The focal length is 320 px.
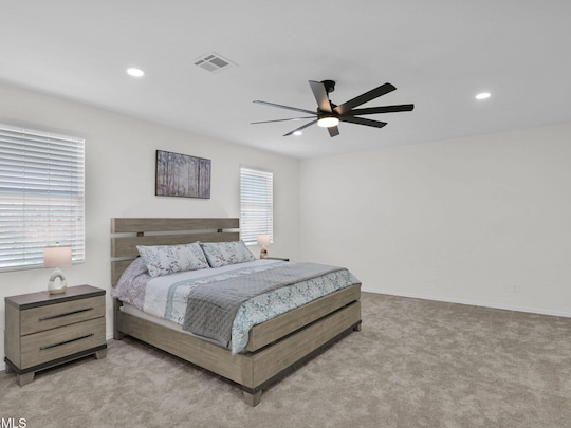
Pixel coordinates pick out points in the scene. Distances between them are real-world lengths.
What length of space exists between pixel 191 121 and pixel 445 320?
410cm

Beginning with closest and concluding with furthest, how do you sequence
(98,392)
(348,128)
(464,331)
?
(98,392) < (464,331) < (348,128)

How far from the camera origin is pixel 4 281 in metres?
2.91

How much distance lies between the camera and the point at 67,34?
7.12 ft

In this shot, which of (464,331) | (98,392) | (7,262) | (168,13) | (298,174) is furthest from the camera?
(298,174)

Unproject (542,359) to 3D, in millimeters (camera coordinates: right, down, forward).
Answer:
(2373, 1345, 2905)

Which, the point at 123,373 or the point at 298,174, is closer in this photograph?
the point at 123,373

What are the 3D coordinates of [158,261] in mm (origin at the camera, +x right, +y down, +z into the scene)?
(-1376, 516, 3467)

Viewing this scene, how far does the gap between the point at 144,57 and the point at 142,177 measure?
180 cm

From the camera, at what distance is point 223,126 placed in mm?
4255

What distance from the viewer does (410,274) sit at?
5.35 metres

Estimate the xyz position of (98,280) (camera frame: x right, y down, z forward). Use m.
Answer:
(-2.06, 0.74, 3.55)

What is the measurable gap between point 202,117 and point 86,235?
6.07 feet

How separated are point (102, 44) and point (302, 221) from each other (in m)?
4.89

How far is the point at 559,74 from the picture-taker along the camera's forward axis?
275cm

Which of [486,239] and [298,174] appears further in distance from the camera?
[298,174]

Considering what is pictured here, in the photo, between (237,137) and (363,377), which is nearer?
(363,377)

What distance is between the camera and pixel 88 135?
11.5 ft

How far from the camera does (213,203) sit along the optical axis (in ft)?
16.0

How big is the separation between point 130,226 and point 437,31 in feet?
11.5

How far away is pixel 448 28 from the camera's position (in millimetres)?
2090

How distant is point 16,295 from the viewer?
2.94m

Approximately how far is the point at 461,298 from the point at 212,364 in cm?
404
